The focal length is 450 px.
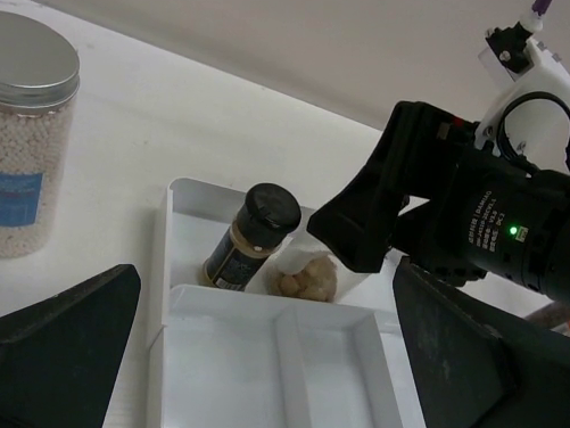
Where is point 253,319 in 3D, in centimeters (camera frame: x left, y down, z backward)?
(2.6, 8.5, -35.5)

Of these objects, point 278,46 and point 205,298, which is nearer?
point 205,298

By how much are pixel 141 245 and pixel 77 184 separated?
7.4 centimetres

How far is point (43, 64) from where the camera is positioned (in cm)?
21.9

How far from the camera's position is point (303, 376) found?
31.7cm

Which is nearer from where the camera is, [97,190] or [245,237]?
[245,237]

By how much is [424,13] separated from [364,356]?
434 millimetres

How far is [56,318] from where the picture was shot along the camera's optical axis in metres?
0.10

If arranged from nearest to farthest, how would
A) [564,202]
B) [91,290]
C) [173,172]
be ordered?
[91,290] < [564,202] < [173,172]

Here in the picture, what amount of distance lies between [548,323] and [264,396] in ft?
1.18

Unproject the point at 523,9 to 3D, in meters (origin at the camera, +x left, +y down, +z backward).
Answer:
(-0.306, -0.262, -0.574)

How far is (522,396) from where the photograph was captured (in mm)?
70

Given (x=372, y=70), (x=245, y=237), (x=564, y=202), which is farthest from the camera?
(x=372, y=70)

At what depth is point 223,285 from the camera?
1.119 ft

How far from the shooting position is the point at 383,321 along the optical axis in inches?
16.36

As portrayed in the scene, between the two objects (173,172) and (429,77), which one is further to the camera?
(429,77)

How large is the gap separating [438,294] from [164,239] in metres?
0.24

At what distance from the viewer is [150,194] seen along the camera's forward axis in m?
0.39

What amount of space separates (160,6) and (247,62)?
125 mm

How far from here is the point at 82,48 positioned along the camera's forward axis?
1.545 feet

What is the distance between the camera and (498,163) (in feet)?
0.84

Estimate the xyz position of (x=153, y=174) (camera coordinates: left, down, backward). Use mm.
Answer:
(122, -36, -409)

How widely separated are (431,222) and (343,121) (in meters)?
0.41
